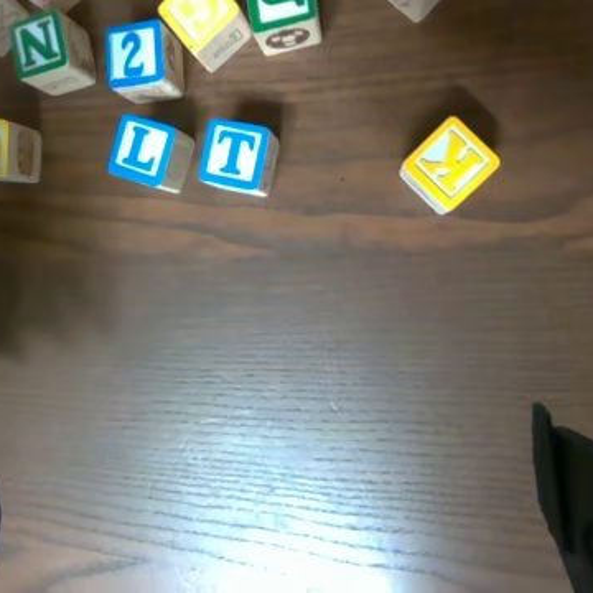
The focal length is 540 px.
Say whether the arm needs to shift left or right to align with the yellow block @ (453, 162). right
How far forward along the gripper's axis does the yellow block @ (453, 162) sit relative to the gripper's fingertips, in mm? The yellow block @ (453, 162) is 160 mm ahead.
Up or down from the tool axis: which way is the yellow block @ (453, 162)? You'd move up.
